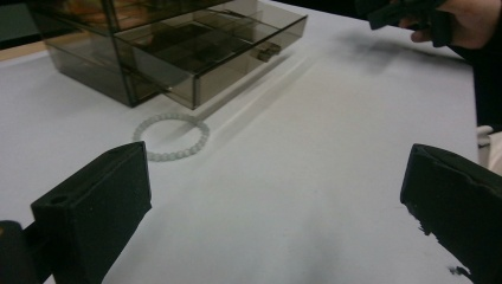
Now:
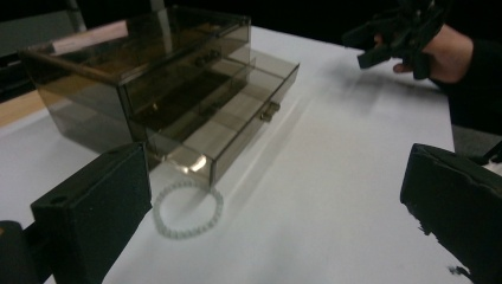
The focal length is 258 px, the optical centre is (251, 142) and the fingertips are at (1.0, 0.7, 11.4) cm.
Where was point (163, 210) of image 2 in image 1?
[145, 136]
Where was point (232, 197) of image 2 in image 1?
[220, 131]
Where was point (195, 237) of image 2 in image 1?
[174, 161]
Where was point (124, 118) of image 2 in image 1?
[109, 35]
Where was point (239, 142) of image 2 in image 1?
[231, 72]
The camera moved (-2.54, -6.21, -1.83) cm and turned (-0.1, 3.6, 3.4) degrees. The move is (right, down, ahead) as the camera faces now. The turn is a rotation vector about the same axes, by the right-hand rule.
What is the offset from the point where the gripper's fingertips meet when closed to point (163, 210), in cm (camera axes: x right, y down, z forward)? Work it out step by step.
Same point in image 1: (145, 136)
Lens distortion: small
Corrected for the turn = (145, 136) rotated by (0.1, -3.6, -3.4) degrees = (125, 142)
Parallax in y = 142 - 210 = -68 px
Pixels from centre = 142 - 142 = 0 px
Depth = (focal length * move down - pixels from centre * move ahead) / parallax = (258 * (-6.21) - 0 * (-1.83)) / (-68) = (-1602.18 - 0) / (-68) = -1602.18 / (-68) = 23.6 cm
Right of the camera = (x - centre x) * depth / focal length = (163 - 251) * 23.6 / 258 = -8.0 cm
Down from the camera = (y - centre y) * depth / focal length = (210 - 142) * 23.6 / 258 = 6.2 cm
From the fingertips = (right, down, depth) - fingertips = (-8.0, 6.2, 23.6) - (1.0, 0.7, 11.4) = (-9.0, 5.5, 12.2) cm
Is that point where the fingertips would close? no
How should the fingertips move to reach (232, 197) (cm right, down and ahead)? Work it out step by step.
Same point in image 1: (220, 131)
Lens distortion: small
Corrected for the turn = (220, 131) rotated by (0.1, -3.6, -3.4) degrees = (203, 133)
Parallax in y = 133 - 197 = -64 px
Pixels from centre = 133 - 142 = -9 px
Depth = (focal length * move down - pixels from centre * move ahead) / parallax = (258 * (-6.21) - (-9) * (-1.83)) / (-64) = (-1602.18 - 16.47) / (-64) = -1618.65 / (-64) = 25.3 cm
Right of the camera = (x - centre x) * depth / focal length = (232 - 251) * 25.3 / 258 = -1.9 cm
Down from the camera = (y - centre y) * depth / focal length = (197 - 142) * 25.3 / 258 = 5.4 cm
From the fingertips = (right, down, depth) - fingertips = (-1.9, 5.4, 25.3) - (1.0, 0.7, 11.4) = (-2.9, 4.7, 13.9) cm
Is that point where the fingertips would close? no
